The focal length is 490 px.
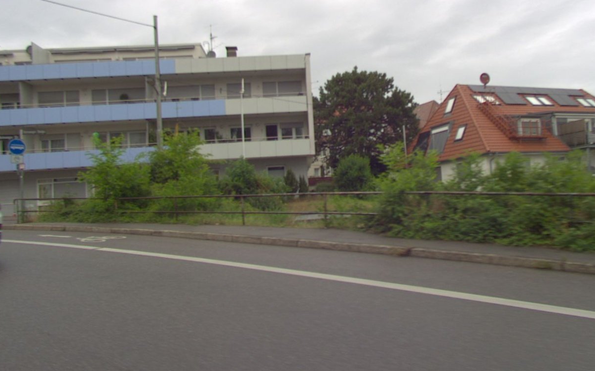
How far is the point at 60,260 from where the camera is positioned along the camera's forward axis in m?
9.65

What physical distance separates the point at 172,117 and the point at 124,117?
300 centimetres

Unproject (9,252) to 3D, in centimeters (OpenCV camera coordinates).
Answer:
(-510, 116, 902)

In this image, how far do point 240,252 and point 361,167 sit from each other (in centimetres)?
2562

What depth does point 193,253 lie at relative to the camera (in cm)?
988

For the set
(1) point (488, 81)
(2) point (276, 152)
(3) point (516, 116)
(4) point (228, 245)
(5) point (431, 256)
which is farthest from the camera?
(1) point (488, 81)

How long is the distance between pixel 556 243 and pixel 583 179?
1.59 m

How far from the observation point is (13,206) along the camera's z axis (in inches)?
358

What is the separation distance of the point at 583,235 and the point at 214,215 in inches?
385

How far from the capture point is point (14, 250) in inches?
361

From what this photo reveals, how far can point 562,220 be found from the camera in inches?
322

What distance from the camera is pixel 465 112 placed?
3763 cm

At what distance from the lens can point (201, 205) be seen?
16.4 meters

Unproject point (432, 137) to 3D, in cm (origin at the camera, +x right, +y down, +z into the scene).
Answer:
(1140, -396, 4082)

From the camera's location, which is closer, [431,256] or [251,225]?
[431,256]

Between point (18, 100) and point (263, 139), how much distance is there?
1644cm

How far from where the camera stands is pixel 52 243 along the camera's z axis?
497 inches

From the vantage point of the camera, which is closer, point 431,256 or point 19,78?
point 431,256

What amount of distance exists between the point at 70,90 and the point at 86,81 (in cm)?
170

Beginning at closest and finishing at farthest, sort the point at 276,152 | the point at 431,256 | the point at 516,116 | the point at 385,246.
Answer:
the point at 431,256 → the point at 385,246 → the point at 276,152 → the point at 516,116

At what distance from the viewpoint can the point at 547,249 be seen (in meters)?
8.00

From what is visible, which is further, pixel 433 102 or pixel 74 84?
pixel 433 102

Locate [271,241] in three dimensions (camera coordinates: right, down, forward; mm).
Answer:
(-546, 1154, 10577)
